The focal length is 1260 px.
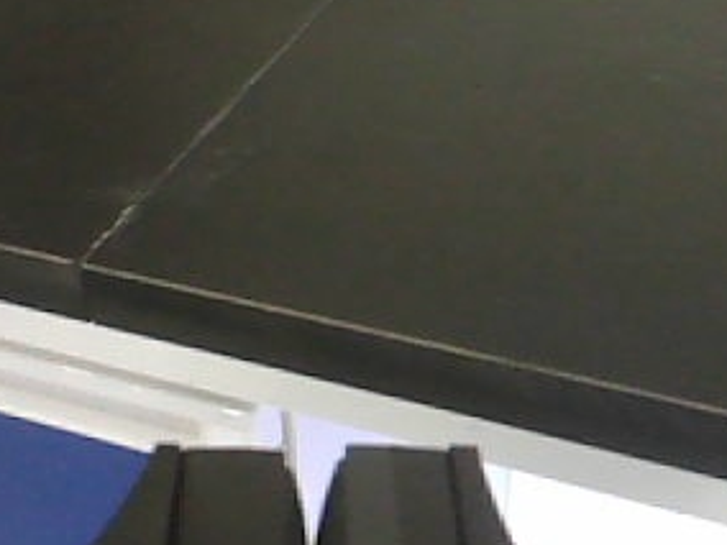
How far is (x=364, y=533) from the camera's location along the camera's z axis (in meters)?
0.101

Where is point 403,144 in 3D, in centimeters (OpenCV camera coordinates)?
(1.4, -4.6, 45.1)

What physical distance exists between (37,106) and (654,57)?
24.0cm

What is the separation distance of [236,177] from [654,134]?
0.485 ft

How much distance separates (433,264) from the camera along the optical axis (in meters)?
0.397

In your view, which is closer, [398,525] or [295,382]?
[398,525]

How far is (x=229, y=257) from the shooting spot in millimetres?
406

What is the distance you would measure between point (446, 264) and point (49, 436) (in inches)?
7.44

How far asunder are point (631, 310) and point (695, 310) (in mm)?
18

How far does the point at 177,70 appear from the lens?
502mm

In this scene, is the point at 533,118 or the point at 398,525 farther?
the point at 533,118

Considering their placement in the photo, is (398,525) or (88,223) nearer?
(398,525)

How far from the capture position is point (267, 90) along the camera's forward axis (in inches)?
19.12

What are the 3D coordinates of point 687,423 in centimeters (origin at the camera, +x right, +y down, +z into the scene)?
(8.7, 4.1, 34.7)

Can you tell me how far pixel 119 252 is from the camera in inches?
16.19

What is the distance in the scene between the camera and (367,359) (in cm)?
37.8

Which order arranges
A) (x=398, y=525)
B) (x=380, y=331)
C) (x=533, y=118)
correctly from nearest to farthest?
(x=398, y=525) → (x=380, y=331) → (x=533, y=118)

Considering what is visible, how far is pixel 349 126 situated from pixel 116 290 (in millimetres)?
110

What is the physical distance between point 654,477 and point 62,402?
22.1 cm

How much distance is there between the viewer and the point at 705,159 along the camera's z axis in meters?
0.435

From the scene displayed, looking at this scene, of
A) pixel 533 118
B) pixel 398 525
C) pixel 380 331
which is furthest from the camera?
pixel 533 118

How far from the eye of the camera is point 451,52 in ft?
1.638

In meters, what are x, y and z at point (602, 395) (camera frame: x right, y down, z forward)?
(0.066, 0.034, 0.352)
